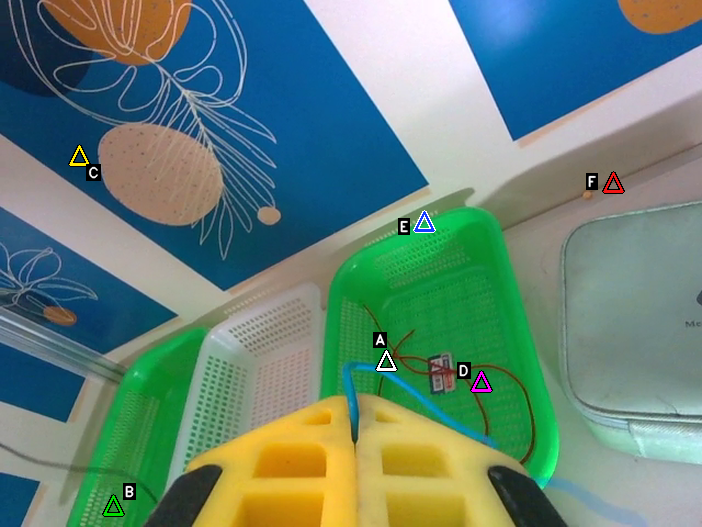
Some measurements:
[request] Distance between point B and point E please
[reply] approx. 733 millimetres
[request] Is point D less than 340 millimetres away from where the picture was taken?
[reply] no
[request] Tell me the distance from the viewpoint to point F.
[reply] approx. 611 millimetres
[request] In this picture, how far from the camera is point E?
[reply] approx. 666 millimetres
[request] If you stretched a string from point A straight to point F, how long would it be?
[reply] approx. 416 millimetres
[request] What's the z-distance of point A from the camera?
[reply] approx. 637 millimetres
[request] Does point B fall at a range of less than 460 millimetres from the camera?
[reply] no
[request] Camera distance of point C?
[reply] approx. 573 millimetres
